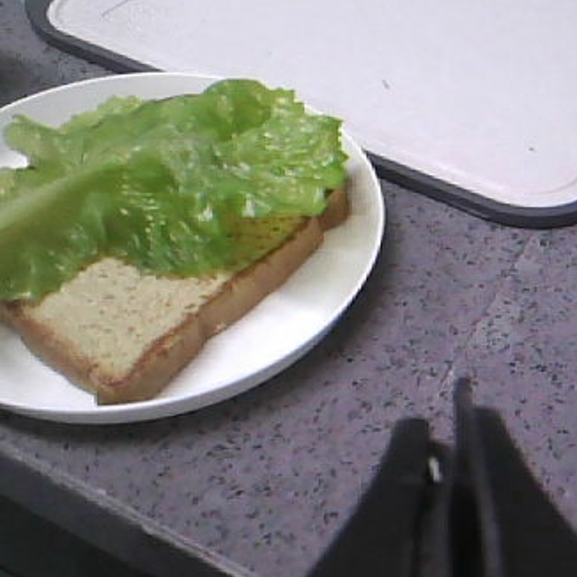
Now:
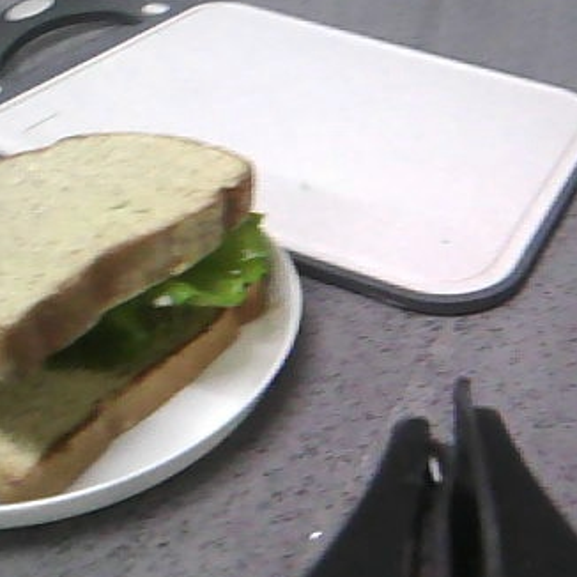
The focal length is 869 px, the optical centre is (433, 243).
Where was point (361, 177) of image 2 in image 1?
[446, 75]
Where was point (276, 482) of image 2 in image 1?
[365, 392]
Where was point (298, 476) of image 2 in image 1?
[385, 388]
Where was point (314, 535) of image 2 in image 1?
hidden
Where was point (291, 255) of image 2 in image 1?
[371, 159]
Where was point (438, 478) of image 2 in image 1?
on the gripper
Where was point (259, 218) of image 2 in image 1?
[337, 123]
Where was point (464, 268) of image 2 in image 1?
[551, 178]
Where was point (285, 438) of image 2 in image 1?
[372, 348]
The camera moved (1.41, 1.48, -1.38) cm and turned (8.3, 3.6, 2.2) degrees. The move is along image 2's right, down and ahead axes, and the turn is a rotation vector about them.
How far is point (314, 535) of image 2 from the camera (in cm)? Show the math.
Same point in image 1: hidden, so can't triangulate
Depth by eye ≈ 28.9 cm
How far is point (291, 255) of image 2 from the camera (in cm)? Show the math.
Same point in image 1: (371, 159)
Lens distortion: small
With the camera's turn undone = (371, 159) rotated by (-8.3, -3.6, -2.2) degrees = (315, 289)
Disparity in y = 289 - 255 = 34 px
Pixels from centre = 289 - 243 = 46 px
Depth = (focal length * move down - pixels from centre * move ahead) / disparity = (869 * 1.48 - 46 * (-1.38)) / 34 = (1286.12 - (-63.48)) / 34 = 1349.6 / 34 = 39.7 cm
